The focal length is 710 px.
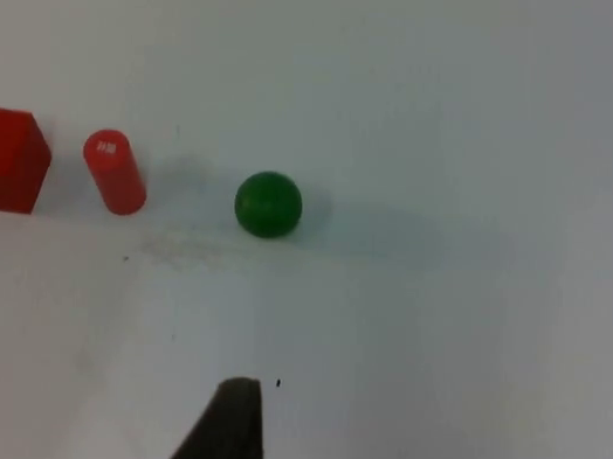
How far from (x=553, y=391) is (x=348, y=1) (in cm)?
34.5

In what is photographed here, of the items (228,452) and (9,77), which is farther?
(9,77)

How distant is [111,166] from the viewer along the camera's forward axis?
1.434 ft

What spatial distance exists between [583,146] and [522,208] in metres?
0.07

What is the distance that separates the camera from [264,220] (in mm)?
456

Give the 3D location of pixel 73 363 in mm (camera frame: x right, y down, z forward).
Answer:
(-143, 83, 436)

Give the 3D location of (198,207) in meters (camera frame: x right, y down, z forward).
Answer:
(-0.075, -0.015, 0.492)

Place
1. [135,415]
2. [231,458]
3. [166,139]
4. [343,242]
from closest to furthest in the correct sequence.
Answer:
[231,458] → [135,415] → [343,242] → [166,139]

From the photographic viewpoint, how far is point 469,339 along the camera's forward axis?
450 mm

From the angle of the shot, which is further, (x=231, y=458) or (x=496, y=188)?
(x=496, y=188)

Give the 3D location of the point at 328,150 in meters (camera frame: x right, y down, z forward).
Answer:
(0.016, -0.058, 0.518)

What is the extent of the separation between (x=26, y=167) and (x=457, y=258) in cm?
29.1

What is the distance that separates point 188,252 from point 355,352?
0.13 metres

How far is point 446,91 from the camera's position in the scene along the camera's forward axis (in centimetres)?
54.7

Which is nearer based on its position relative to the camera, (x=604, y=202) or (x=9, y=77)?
(x=604, y=202)

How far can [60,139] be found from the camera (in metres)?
0.52

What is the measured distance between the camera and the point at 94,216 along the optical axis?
19.15 inches

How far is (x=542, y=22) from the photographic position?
22.97 inches

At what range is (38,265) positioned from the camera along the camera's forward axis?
0.47 m

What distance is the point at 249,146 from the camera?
0.52 m

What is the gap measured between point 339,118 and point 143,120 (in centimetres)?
14.6

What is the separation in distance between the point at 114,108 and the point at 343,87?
0.569 ft

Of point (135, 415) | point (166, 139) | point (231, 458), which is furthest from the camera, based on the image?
point (166, 139)
